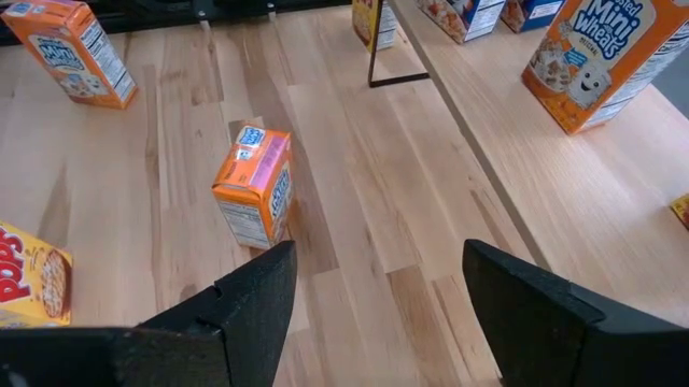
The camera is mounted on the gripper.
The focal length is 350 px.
Judging from the image, how far is the spot at pixel [450, 227] from the spot at pixel [355, 129]?
A. 0.177 m
B. 0.081 m
A
Which one is deeper in the image, the spot at pixel [450, 227] or the spot at pixel [556, 338]?
A. the spot at pixel [556, 338]
B. the spot at pixel [450, 227]
B
Guess how far the spot at pixel [96, 156] is from the lens.
A. 0.100 m
B. 0.418 m
C. 0.204 m
B
Give me the depth of the spot at pixel [438, 330].
A. 1.289 m
B. 0.343 m
C. 0.665 m
B
